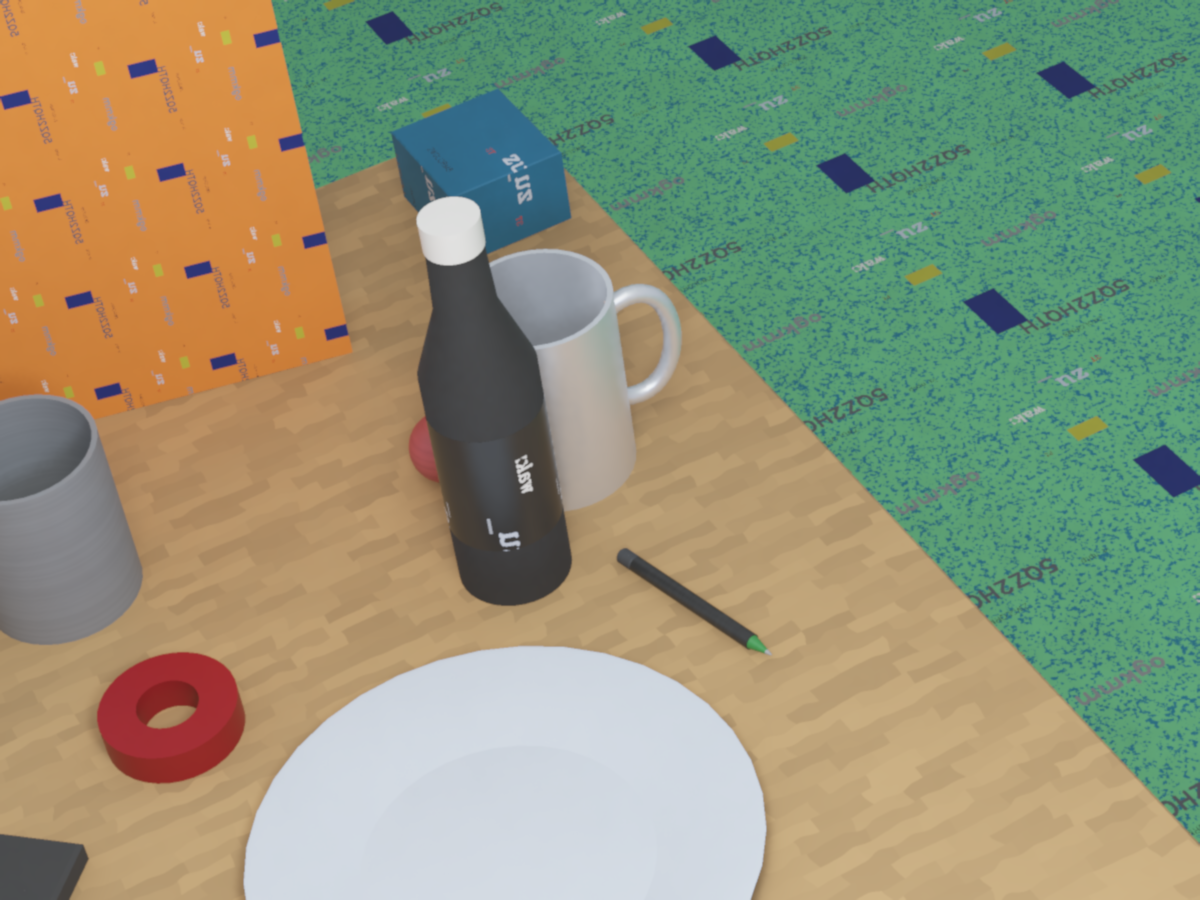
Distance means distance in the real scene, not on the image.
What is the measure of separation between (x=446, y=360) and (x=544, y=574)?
0.484 feet

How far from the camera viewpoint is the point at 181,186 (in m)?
1.45

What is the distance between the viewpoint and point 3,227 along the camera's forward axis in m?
1.44

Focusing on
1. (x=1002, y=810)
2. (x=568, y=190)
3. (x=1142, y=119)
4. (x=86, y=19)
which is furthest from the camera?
(x=1142, y=119)

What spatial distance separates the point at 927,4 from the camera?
9.952 ft

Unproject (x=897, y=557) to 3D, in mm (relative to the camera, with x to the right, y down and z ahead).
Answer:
(153, 55, 1382)

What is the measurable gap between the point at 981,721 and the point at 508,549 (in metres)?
0.25

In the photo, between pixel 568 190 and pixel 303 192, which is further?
pixel 568 190

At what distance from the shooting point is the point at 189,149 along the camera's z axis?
1439 mm

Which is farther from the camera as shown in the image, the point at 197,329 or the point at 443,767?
the point at 197,329

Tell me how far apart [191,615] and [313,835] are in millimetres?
185

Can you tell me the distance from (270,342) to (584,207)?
22.2cm

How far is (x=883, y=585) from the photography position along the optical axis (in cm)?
136.8

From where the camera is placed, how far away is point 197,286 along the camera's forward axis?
1497 mm

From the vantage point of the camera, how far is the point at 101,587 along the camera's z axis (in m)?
1.40

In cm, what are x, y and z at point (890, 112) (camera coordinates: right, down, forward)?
(31.3, -36.4, 288.9)

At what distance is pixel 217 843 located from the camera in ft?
4.24
